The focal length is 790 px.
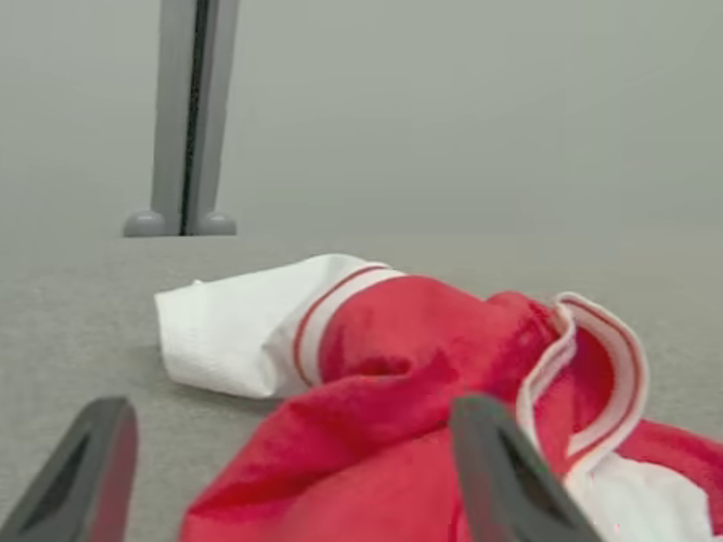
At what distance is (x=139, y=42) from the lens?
2.245 feet

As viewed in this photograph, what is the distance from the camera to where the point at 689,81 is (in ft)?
3.146

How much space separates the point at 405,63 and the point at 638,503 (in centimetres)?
62.6

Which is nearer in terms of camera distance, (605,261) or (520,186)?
(605,261)

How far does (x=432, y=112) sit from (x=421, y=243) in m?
0.369

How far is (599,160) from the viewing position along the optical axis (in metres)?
0.958

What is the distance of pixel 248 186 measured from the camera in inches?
31.17

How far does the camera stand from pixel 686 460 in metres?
0.287

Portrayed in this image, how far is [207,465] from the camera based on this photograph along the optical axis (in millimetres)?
248

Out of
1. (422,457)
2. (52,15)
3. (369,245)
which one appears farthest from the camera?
(52,15)

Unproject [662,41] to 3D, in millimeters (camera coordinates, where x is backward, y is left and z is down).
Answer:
(-914, -327, -248)

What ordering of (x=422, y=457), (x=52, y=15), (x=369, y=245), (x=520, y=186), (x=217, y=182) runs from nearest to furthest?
(x=422, y=457)
(x=369, y=245)
(x=52, y=15)
(x=217, y=182)
(x=520, y=186)

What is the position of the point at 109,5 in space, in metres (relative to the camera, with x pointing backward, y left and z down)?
(-0.662, 0.208, -0.217)

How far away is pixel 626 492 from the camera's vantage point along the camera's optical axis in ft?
0.787

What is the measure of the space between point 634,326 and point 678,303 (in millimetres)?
71

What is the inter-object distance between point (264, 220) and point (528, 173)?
0.313m

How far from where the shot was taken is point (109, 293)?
13.64 inches

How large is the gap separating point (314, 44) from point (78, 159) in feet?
0.785

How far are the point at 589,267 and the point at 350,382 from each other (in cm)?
33.0

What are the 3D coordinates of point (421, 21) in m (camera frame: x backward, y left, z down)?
(-0.786, -0.055, -0.234)

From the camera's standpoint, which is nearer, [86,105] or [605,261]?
[605,261]

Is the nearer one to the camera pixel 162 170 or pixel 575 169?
pixel 162 170

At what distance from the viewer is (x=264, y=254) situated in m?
0.428
